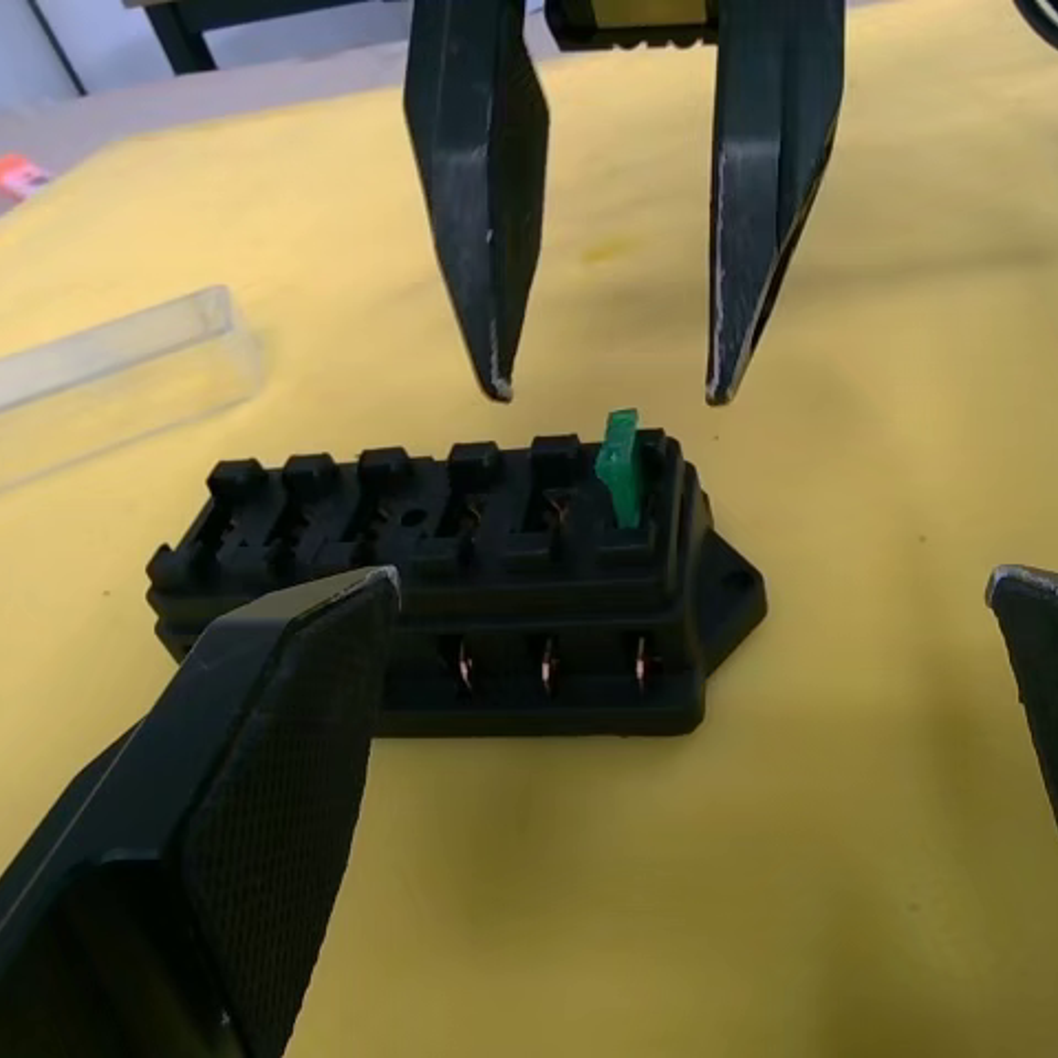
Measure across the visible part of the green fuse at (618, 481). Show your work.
Actual size ≈ 1.8 cm
Opposite edges: (618, 411), (618, 525)
Size in pixels = 525 − 411 = 114 px
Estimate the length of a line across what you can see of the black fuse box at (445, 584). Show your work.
Actual size ≈ 10.7 cm
Opposite edges: (150, 589), (761, 580)
Size in pixels = √((761 − 150)² + (589 − 580)²) = 611 px
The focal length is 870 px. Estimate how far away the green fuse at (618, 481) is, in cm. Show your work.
Distance = focal length × actual size ÷ size in pixels = 870 × 1.8 ÷ 114 = 13.7 cm
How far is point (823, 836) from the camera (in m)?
0.118
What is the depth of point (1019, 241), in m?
0.226
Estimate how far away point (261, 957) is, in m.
0.066
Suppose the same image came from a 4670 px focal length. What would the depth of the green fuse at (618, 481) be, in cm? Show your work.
Distance = focal length × actual size ÷ size in pixels = 4670 × 1.8 ÷ 114 = 73.7 cm
